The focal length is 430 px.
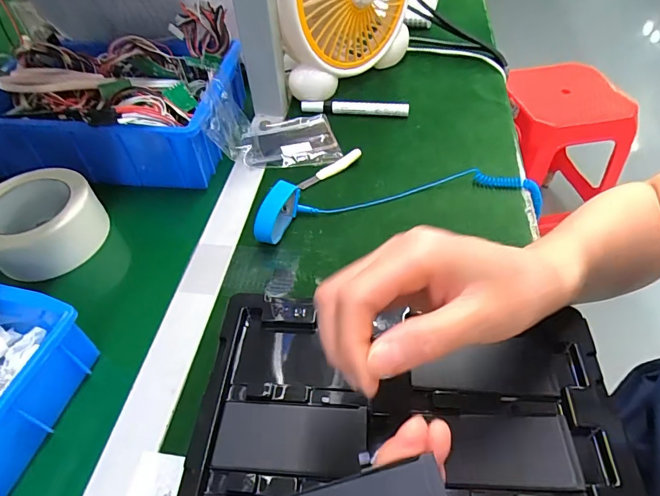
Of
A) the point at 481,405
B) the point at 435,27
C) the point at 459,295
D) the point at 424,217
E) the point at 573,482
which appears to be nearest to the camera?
the point at 459,295

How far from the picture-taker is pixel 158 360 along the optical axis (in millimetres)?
351

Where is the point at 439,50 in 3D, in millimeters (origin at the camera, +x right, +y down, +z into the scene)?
(169, -302, 656)

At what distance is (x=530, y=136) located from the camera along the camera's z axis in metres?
1.079

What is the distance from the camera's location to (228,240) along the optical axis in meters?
0.437

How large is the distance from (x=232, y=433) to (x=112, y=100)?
0.389 metres

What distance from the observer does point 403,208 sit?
18.01 inches

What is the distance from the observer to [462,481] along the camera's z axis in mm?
261

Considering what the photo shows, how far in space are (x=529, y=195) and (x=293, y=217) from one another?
10.04 inches

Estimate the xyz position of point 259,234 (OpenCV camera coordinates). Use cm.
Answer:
(-6.9, -1.4, 41.5)

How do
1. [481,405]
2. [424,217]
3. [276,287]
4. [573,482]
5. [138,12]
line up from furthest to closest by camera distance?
[138,12]
[424,217]
[276,287]
[481,405]
[573,482]

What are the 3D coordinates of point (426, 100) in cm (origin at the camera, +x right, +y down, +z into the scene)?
(13.1, -19.9, 57.6)

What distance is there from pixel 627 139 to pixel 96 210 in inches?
48.18

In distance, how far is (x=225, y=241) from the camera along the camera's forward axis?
1.428ft

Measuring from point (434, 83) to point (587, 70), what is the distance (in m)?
0.767

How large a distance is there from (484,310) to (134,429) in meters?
0.269

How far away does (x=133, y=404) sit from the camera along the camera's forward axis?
329 mm

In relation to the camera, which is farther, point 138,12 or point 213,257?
point 138,12

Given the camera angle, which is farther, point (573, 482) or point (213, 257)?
point (213, 257)

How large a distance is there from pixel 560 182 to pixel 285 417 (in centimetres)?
148.8

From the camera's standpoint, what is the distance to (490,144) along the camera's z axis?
0.525m

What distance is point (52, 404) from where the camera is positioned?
0.317 metres

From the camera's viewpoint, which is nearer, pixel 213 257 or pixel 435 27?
pixel 213 257
